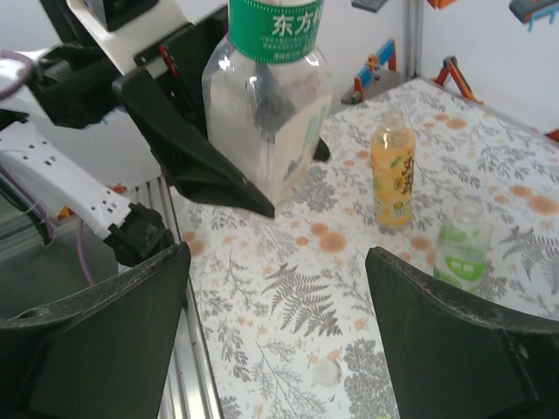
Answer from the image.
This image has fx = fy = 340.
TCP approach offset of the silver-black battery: No silver-black battery in view
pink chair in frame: NO
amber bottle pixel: x=392, y=167
